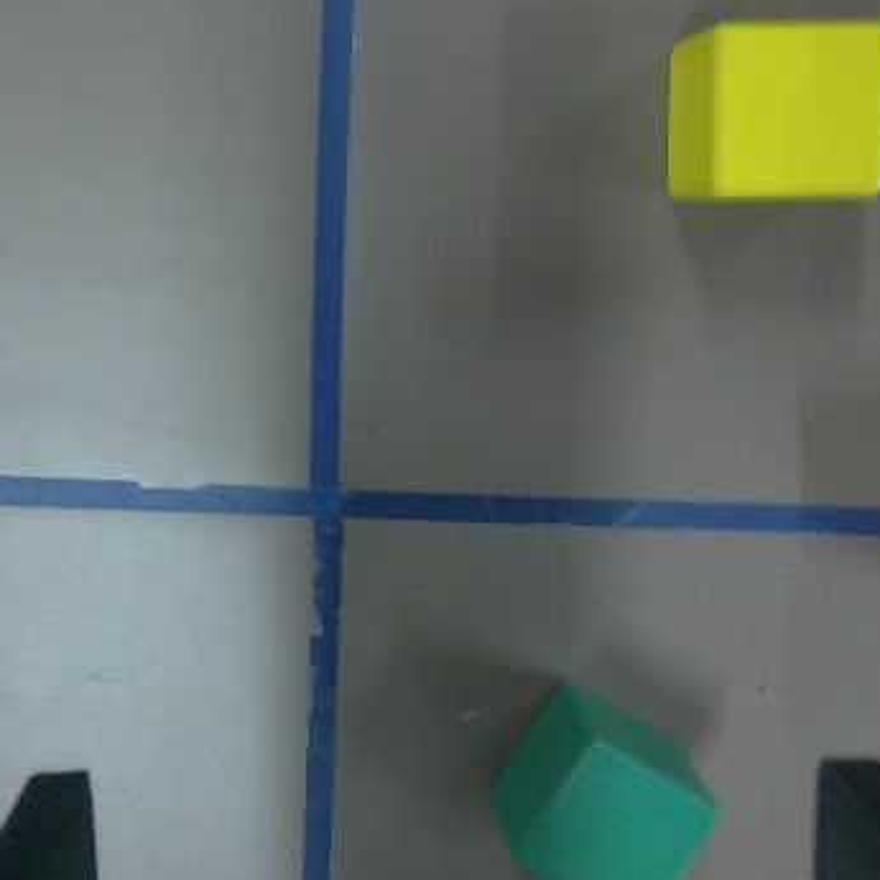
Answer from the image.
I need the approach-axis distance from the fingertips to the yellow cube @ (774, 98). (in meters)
~0.188 meters
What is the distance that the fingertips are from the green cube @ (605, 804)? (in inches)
~8.8 inches
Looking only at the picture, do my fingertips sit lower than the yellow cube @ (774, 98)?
Yes
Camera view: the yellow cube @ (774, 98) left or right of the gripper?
Right
